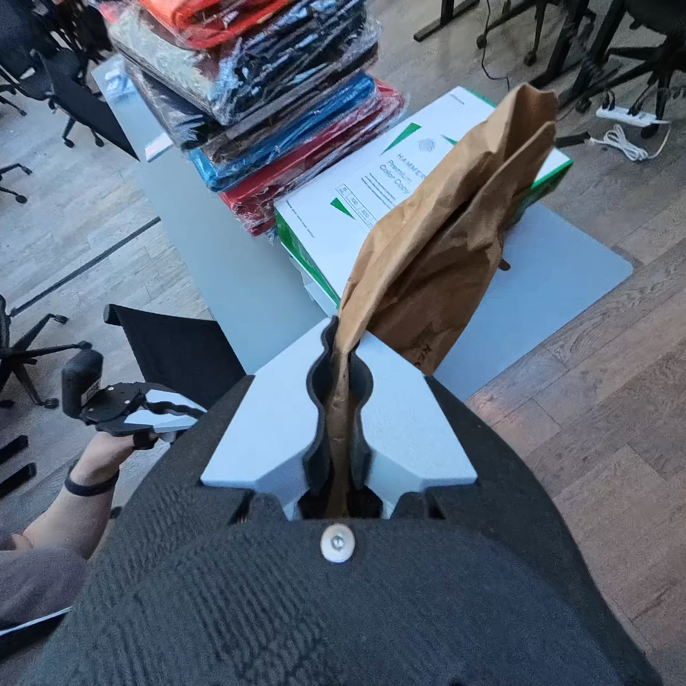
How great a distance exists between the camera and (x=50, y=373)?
1943 mm

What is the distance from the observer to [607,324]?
132.0 cm

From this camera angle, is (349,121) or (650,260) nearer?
(349,121)

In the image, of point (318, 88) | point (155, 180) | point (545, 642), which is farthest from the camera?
point (155, 180)

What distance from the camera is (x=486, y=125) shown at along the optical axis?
0.11 metres

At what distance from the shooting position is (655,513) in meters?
1.08

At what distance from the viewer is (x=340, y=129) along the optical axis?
0.53 meters

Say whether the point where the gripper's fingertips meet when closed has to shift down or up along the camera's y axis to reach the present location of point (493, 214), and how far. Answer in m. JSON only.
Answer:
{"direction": "up", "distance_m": 0.043}

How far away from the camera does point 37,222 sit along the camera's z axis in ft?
8.31

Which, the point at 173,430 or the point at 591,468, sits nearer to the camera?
the point at 173,430

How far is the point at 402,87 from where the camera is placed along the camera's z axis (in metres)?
2.10

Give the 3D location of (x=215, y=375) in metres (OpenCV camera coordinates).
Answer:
(-0.302, 0.077, 0.684)

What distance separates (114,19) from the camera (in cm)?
45.2

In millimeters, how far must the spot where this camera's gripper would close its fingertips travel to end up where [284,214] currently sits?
477

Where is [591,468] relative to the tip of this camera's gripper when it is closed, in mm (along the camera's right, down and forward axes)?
(1009, 521, 1014)

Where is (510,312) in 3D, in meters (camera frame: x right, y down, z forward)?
(0.336, -0.061, 0.577)

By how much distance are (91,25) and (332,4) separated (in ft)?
12.41

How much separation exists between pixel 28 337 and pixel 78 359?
2.28 meters

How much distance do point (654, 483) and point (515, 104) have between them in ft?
5.39

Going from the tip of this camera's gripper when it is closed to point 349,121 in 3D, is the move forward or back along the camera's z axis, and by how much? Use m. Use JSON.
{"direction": "forward", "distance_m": 0.374}

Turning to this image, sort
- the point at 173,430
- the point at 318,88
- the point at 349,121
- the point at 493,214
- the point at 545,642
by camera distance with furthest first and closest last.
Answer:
the point at 349,121 → the point at 318,88 → the point at 173,430 → the point at 493,214 → the point at 545,642

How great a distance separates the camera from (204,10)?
0.34m

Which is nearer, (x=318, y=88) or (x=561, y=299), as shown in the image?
(x=318, y=88)

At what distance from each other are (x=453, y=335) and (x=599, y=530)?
1.51m

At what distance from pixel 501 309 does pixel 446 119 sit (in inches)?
14.94

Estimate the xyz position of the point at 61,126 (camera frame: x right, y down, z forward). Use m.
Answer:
(-2.918, -2.244, 2.985)

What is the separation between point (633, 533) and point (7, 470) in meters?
3.25
